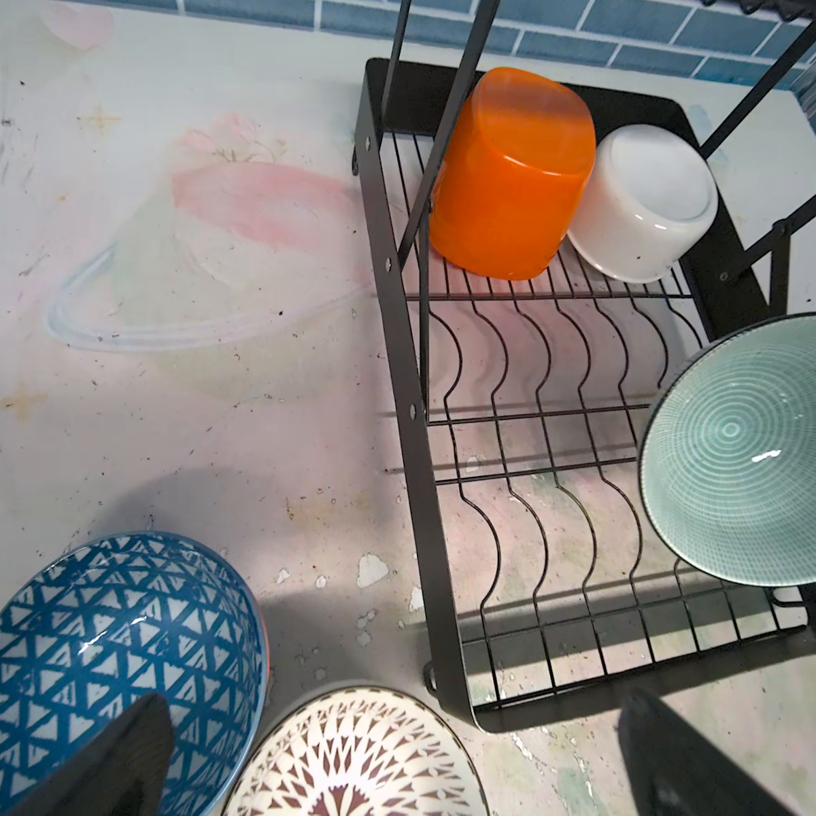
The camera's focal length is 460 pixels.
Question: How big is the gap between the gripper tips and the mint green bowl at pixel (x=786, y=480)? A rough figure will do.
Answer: 23cm in a straight line.

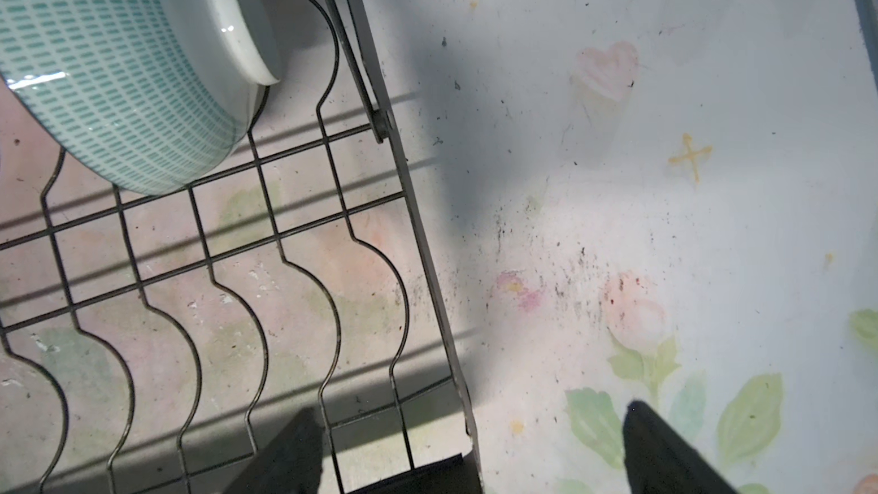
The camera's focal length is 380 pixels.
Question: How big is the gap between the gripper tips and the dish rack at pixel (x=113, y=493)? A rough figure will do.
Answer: 24cm in a straight line.

